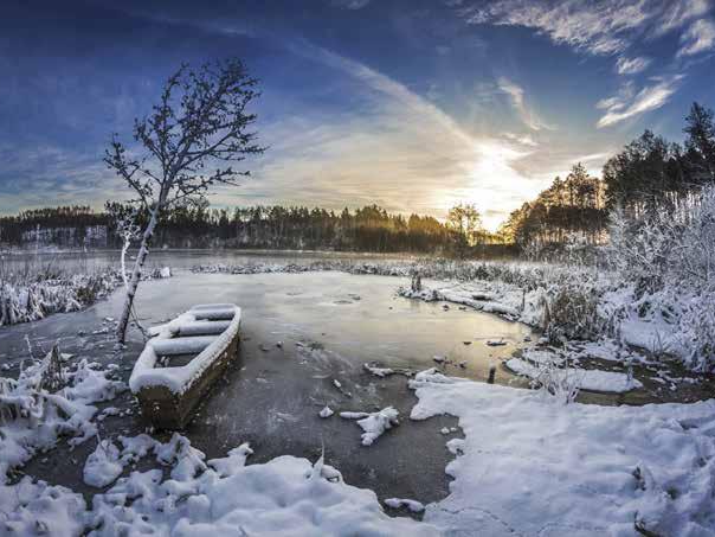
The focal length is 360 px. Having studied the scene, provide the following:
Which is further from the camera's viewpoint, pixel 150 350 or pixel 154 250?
pixel 154 250

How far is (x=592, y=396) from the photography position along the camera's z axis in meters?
6.59

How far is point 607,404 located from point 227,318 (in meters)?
8.96

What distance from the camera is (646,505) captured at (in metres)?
3.39

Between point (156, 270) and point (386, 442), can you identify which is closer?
point (386, 442)

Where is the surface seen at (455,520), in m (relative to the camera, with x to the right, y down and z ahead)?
(0.96, 2.47, 3.53)

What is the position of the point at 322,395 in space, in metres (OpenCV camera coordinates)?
(-0.65, 2.38, 6.80)

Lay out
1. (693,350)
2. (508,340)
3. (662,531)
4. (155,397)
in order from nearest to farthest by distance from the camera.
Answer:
(662,531)
(155,397)
(693,350)
(508,340)

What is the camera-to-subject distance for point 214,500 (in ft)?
12.3

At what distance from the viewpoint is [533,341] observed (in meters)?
10.4

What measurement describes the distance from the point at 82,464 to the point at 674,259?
1233 cm

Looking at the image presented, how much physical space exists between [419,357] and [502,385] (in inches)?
94.9

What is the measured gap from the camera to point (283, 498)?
12.4ft

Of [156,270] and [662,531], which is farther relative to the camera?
[156,270]

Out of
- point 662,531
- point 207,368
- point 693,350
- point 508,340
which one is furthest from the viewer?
point 508,340

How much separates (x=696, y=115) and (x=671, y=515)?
31573mm

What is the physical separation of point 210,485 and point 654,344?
9.78 meters

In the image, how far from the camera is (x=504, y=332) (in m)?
11.6

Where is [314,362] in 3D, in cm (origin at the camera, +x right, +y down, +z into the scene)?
(-102, 223, 864)

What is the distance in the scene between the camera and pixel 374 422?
5556mm

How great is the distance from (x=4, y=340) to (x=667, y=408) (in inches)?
592

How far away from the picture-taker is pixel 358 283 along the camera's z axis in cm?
2394

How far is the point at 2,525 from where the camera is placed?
10.3 ft
